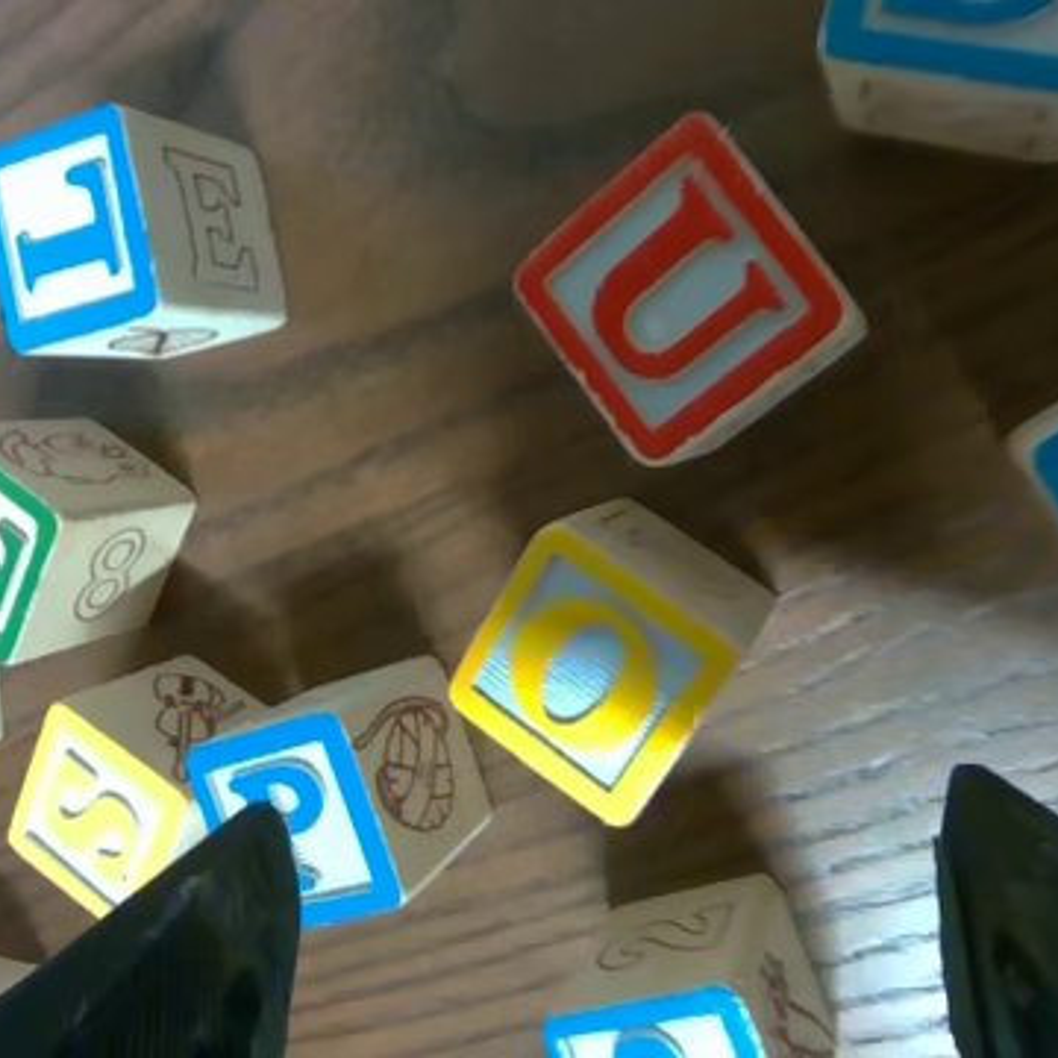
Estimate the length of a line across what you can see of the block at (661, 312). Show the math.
Real span ≈ 3.0 cm
Edges: (576, 376), (788, 218)
Span in the image = sqrt((788 - 576)^2 + (376 - 218)^2) = 264 px
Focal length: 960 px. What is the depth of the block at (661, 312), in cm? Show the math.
Distance from the camera = focal length * real span / span in the image = 960 * 3.0 / 264 = 10.9 cm
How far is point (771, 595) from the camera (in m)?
0.14
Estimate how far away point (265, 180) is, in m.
0.16
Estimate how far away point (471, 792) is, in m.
0.16
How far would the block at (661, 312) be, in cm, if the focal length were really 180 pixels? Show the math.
Distance from the camera = focal length * real span / span in the image = 180 * 3.0 / 264 = 2.0 cm
